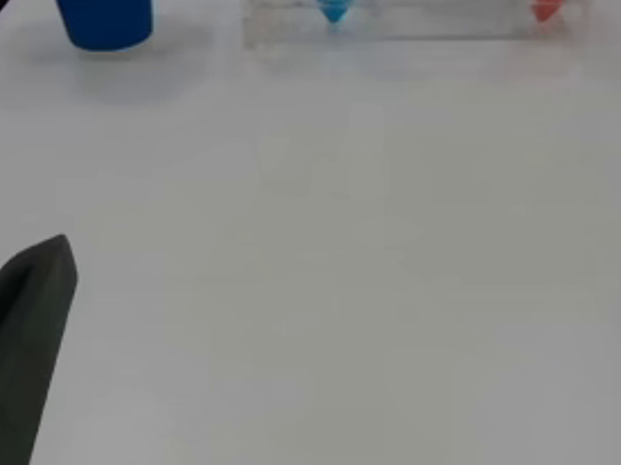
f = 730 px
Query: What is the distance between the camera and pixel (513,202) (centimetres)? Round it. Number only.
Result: 38
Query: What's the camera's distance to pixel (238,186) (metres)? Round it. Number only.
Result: 0.39
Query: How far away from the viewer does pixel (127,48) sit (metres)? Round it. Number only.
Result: 0.52
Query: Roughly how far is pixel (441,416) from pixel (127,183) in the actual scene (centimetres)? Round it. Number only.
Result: 21
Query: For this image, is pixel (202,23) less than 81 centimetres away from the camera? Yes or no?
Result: yes
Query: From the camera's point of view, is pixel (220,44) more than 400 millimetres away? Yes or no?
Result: yes
